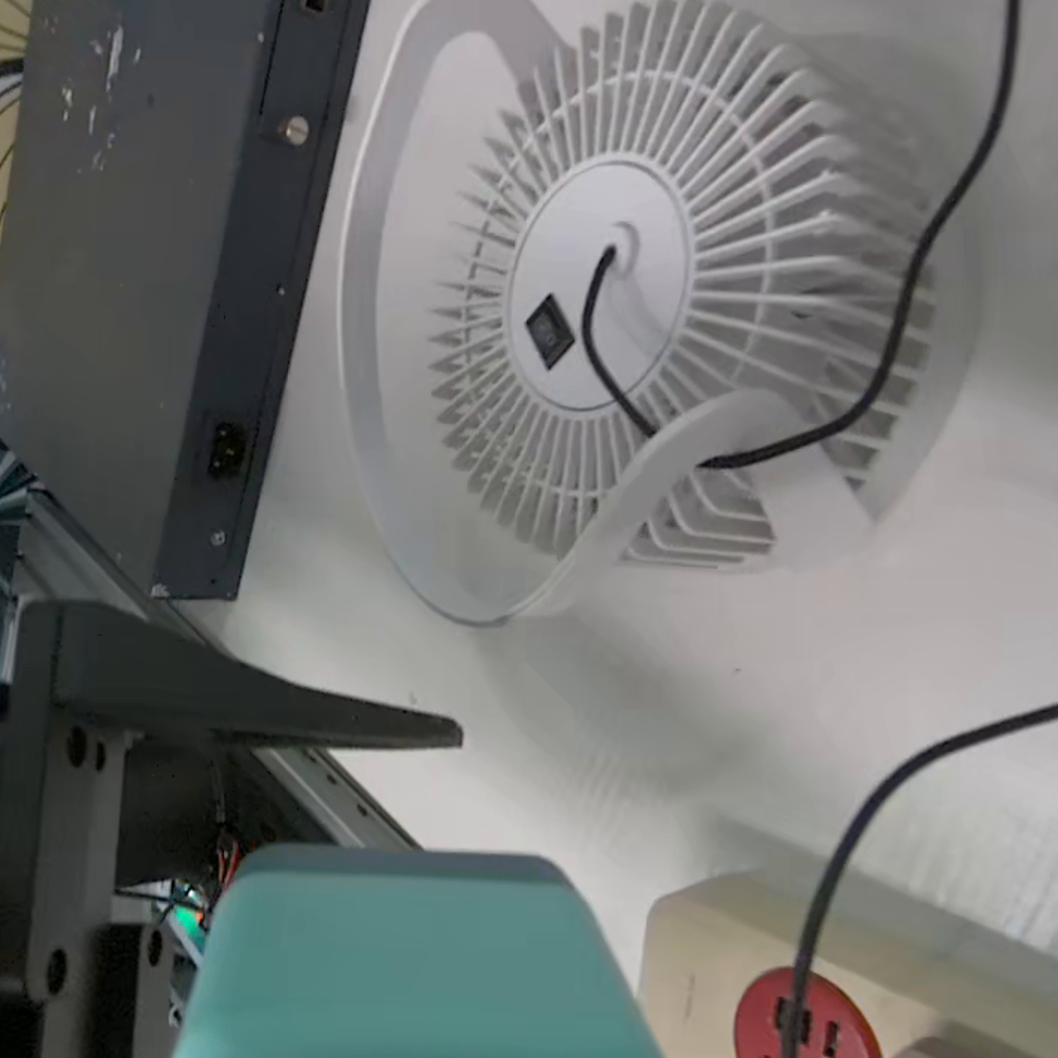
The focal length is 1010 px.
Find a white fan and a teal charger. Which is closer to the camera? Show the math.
White fan: pixel (685, 151), depth ≈ 22.6 cm
Teal charger: pixel (417, 1016), depth ≈ 7.3 cm
Comparison: 7.3 < 22.6
Closer to the camera: teal charger
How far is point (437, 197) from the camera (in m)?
0.289
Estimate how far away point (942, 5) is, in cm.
24.3
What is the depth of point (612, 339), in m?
0.239
